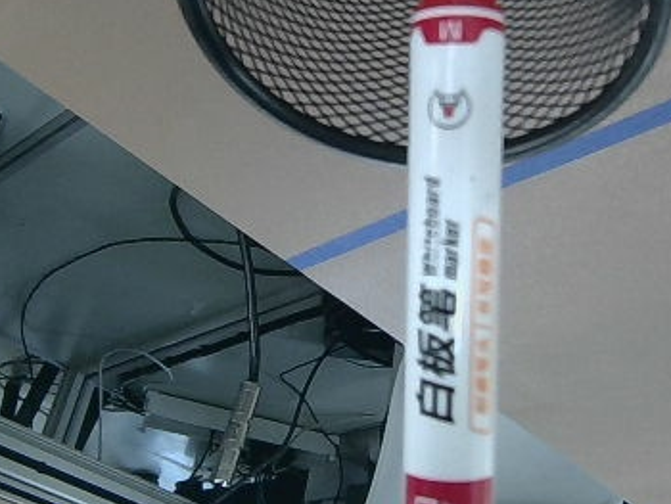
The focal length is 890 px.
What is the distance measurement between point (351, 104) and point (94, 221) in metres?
1.63

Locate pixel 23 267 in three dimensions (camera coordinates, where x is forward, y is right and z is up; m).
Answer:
(1.960, -0.672, -0.032)

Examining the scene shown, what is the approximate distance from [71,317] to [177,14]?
1.92 m

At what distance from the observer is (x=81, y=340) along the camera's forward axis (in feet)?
7.27

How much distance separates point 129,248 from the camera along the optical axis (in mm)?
1824

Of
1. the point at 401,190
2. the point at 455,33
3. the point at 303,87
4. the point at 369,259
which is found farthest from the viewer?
the point at 369,259

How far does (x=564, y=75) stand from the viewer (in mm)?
185

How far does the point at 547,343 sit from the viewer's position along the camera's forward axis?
45.1cm

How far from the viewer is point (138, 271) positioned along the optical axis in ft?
6.23

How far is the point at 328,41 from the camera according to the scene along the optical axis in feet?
0.68

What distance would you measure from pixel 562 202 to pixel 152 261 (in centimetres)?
156.9

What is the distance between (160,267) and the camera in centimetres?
187.2

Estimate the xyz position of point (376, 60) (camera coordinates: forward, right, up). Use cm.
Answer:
(21.1, 1.0, 4.6)

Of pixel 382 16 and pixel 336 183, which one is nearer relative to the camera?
pixel 382 16

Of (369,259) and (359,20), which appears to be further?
(369,259)

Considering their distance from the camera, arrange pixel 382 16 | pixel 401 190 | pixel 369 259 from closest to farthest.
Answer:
pixel 382 16
pixel 401 190
pixel 369 259

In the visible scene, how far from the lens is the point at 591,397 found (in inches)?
19.33

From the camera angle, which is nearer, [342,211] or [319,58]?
[319,58]

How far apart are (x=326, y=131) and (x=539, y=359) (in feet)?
0.98

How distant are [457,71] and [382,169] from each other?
0.24m

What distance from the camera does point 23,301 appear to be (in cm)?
209.8

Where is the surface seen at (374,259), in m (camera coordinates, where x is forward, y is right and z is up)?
(0.411, 0.018, -0.004)

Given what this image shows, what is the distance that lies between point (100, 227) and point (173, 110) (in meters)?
1.49
